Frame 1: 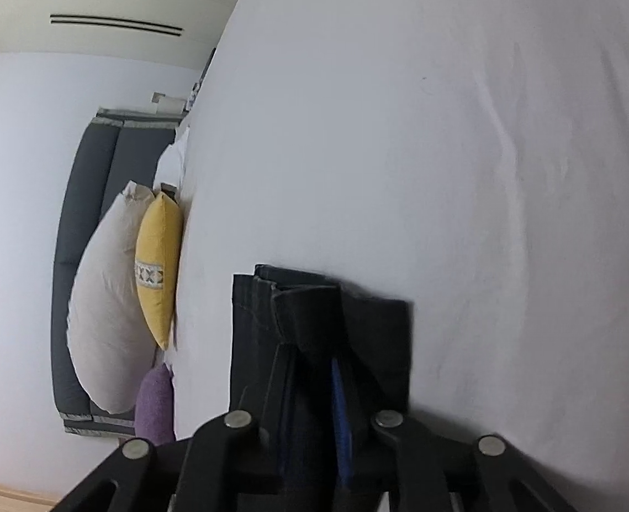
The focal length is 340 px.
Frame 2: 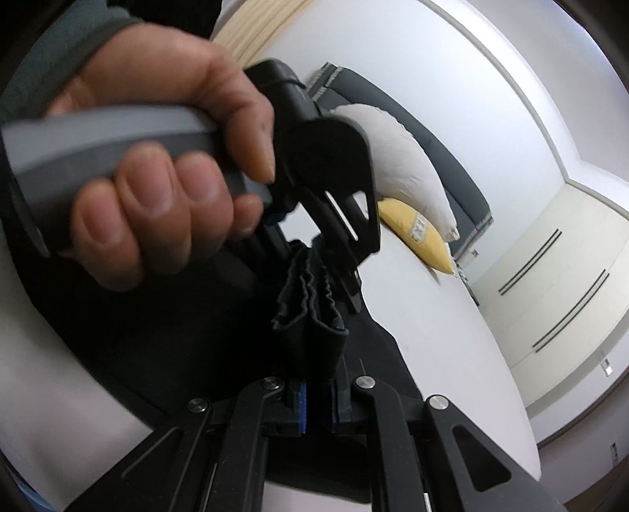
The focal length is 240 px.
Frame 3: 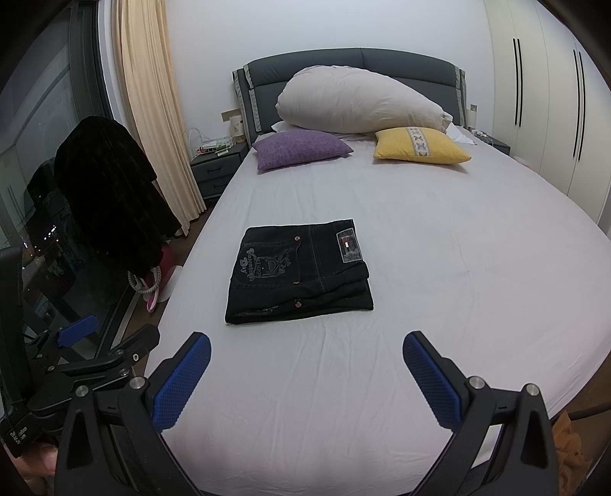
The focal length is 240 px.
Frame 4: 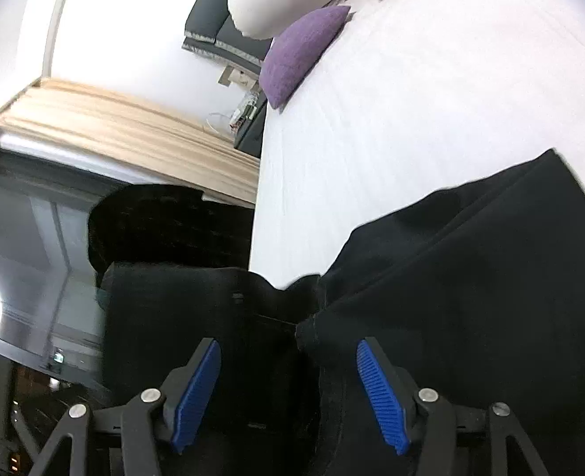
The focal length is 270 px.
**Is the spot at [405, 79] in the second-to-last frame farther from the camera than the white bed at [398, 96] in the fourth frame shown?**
Yes

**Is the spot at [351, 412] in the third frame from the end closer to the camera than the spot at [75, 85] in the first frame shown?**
Yes

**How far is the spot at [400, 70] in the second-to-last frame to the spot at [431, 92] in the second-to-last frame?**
About 1.1 ft

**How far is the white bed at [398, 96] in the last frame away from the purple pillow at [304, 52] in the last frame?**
About 1.8 ft

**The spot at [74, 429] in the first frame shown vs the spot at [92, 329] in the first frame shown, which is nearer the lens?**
The spot at [92, 329] in the first frame shown

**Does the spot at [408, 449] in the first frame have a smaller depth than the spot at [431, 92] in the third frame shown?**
Yes

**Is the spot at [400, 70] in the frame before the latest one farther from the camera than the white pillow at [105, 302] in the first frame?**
Yes

